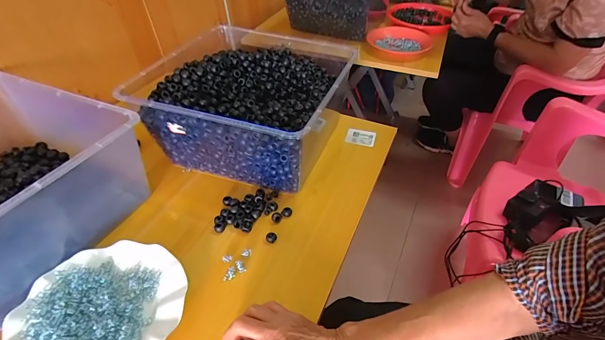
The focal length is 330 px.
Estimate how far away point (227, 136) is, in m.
0.524
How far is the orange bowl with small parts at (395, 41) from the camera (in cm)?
98.9
